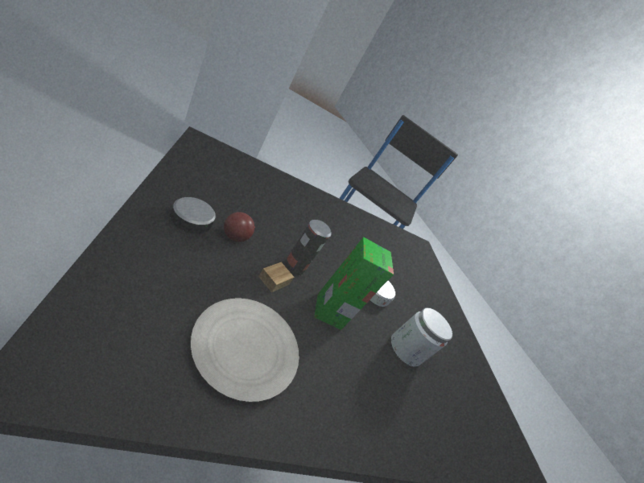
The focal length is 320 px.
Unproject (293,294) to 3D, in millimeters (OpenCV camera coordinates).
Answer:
(-61, 113, 683)

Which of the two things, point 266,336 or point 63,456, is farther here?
point 63,456

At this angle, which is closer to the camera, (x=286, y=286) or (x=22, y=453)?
(x=286, y=286)

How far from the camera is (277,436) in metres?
0.458

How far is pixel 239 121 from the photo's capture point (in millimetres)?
1781

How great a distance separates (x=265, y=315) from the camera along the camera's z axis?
1.933 feet

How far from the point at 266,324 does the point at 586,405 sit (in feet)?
8.313

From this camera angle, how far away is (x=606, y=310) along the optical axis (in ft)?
6.792

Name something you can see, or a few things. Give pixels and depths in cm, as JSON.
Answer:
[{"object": "block", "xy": [276, 277], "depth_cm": 65.6}, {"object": "plate", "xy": [245, 349], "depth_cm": 52.6}, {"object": "box", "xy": [354, 283], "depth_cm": 60.3}, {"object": "can", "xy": [192, 215], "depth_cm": 64.7}]

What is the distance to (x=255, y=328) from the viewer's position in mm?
567

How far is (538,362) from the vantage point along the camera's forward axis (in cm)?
233.0

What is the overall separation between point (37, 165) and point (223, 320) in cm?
141.5

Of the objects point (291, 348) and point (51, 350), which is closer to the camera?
point (51, 350)

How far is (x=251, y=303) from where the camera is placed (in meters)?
0.589

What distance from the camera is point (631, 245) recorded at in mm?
2020

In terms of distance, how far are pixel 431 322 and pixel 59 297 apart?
64.2cm

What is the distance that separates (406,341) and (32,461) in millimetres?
920

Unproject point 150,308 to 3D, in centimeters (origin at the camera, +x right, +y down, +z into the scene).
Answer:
(-26.9, 10.5, 49.9)
